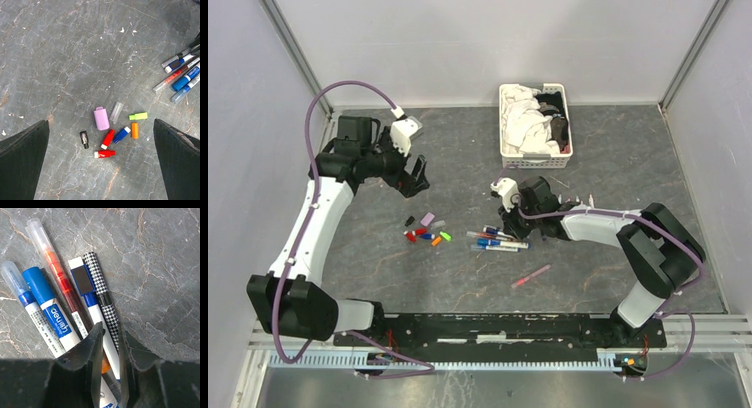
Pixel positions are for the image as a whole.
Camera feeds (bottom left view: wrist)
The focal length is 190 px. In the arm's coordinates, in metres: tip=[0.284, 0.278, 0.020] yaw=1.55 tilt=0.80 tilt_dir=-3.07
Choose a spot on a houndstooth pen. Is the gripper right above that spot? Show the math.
Houndstooth pen: pixel (101, 287)
Where the gripper would land: (111, 324)
Error right in the image ≈ -0.009 m
Error up in the image ≈ 0.031 m
Image right, in the arm's axes = (cos(yaw), sin(yaw)) = (cos(1.55), sin(1.55)) = (0.021, 1.000)
Image up, in the arm's axes = (-sin(yaw), cos(yaw)) = (-1.000, 0.021)
Move = error right × image right + error up × image up = -0.009 × (0.021, 1.000) + 0.031 × (-1.000, 0.021) = (-0.031, -0.008) m
Goal = tip + move = (0.284, 0.278) + (-0.031, -0.008) = (0.253, 0.270) m
Distance to move = √((-0.031)² + (-0.008)²) = 0.032 m
Lined up (within 0.02 m)? 0.032 ≥ 0.02, so no
